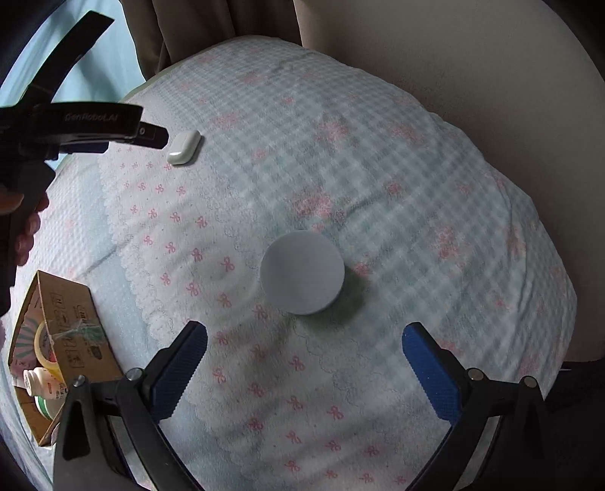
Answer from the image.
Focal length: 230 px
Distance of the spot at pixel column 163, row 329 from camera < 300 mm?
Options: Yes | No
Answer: Yes
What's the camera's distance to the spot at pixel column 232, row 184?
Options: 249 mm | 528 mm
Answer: 249 mm
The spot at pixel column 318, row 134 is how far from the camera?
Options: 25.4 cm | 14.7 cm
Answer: 25.4 cm
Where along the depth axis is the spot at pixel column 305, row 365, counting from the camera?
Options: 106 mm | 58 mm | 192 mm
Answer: 192 mm
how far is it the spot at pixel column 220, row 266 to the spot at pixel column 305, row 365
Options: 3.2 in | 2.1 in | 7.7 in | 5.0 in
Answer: 5.0 in
